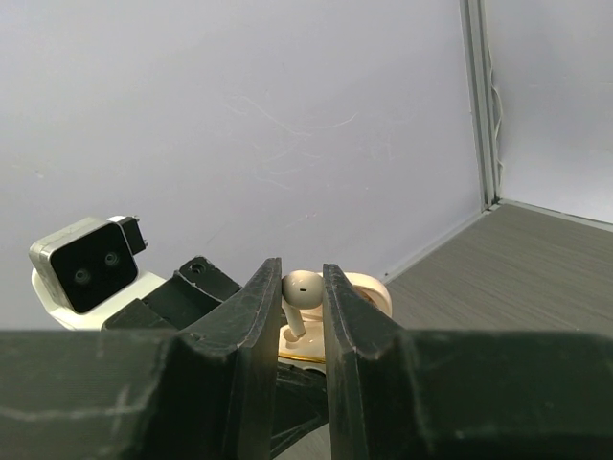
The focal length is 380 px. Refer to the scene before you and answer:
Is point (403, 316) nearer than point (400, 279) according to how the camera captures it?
Yes

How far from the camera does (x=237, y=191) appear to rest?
59.5cm

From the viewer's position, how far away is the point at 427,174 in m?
0.771

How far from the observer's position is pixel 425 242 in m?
0.830

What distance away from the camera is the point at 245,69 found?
0.545 meters

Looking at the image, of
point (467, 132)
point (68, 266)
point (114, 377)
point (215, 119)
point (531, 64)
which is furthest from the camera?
point (467, 132)

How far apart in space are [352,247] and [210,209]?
293mm

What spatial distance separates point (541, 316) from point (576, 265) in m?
0.128

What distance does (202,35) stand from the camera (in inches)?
19.93

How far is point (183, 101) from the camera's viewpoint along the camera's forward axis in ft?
1.704

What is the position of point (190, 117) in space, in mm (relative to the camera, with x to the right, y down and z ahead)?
(-167, -159, 530)

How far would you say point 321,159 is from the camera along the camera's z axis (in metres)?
0.648

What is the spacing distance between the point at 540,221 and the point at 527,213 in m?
0.040

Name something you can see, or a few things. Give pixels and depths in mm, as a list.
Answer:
- white earbud [301, 287]: 143 mm

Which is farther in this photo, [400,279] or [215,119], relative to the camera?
[400,279]

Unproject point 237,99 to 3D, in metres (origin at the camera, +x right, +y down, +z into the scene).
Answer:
(-0.105, -0.192, 0.553)

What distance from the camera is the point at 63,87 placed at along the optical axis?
453 millimetres

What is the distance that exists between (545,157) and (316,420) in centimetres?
77.9
